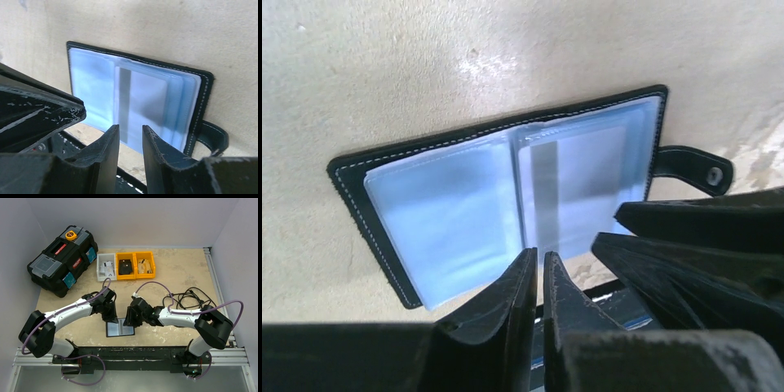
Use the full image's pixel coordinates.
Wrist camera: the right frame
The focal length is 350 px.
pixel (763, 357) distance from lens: 29 millimeters
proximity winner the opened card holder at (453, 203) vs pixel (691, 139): the opened card holder at (453, 203)
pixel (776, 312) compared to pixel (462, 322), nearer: pixel (462, 322)
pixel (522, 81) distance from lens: 149 millimeters
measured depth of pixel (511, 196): 176 millimeters
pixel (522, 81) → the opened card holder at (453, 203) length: 63 millimeters
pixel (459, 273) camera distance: 196 millimeters
